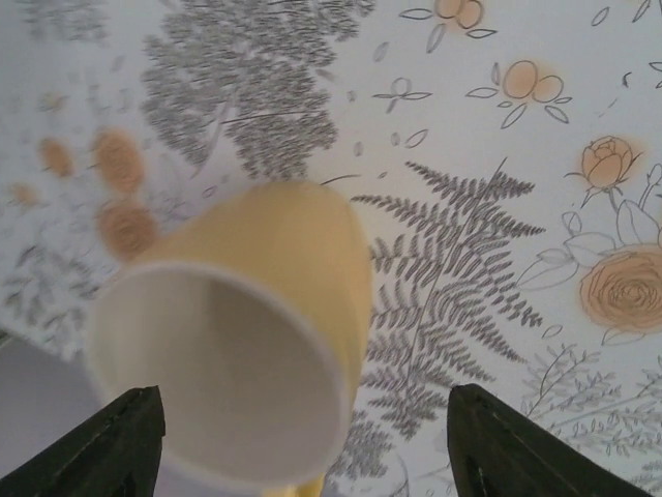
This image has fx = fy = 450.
Question: Depth of the surface at (521,84) from the viewer?
Answer: 165mm.

Question: Tell me the distance between the surface at (422,293) and the surface at (437,24).
Answer: 112mm.

Question: Tell me how far it is between the surface at (521,84) and the surface at (482,310).
Answer: 97mm.

Question: Who is nearer to the camera, the surface at (437,24) or the surface at (482,310)?
Answer: The surface at (437,24).

